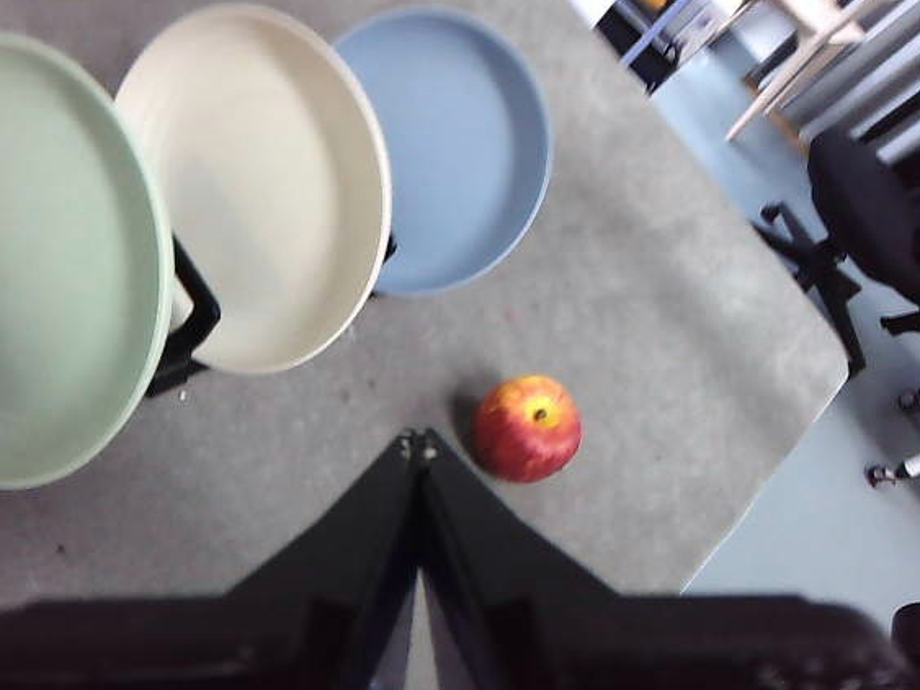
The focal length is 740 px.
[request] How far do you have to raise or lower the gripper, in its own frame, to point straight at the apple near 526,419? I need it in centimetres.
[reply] down 17.2 centimetres
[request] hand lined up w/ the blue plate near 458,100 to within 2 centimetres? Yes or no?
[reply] no
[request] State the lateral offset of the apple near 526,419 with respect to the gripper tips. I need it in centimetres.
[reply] right 7.3 centimetres
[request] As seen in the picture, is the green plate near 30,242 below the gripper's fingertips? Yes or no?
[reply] no
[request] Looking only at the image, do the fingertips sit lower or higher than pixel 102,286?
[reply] lower
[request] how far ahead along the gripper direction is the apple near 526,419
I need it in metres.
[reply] 0.321 metres
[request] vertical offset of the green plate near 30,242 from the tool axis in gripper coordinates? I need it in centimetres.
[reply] down 2.3 centimetres
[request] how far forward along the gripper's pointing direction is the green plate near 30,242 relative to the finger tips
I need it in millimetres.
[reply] 221 millimetres
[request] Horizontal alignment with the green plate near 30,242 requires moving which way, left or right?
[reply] left
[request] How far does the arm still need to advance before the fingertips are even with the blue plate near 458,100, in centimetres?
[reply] 40.6 centimetres
